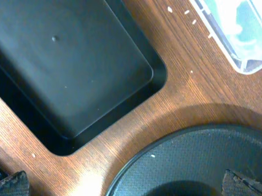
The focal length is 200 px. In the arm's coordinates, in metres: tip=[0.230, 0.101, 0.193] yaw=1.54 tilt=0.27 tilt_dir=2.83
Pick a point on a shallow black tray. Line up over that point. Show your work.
Shallow black tray: at (53, 67)
Going straight down, the gripper lands at: (116, 106)
Offset right in the image: about -0.089 m
Offset up in the image: about 0.056 m
Image right, in the arm's axes = (cos(yaw), sin(yaw)) = (cos(1.54), sin(1.54)) = (0.031, 1.000)
Image up, in the arm's axes = (-sin(yaw), cos(yaw)) = (-1.000, 0.031)
Move = offset right * image right + offset up * image up = -0.089 * (0.031, 1.000) + 0.056 * (-1.000, 0.031) = (-0.059, -0.087) m
New position = tip + move = (0.230, 0.101) + (-0.059, -0.087) = (0.171, 0.014) m
Length of the move = sqrt((-0.059)^2 + (-0.087)^2) = 0.105 m
Lined up before the move (within 0.02 m)? 0.105 >= 0.02, so no
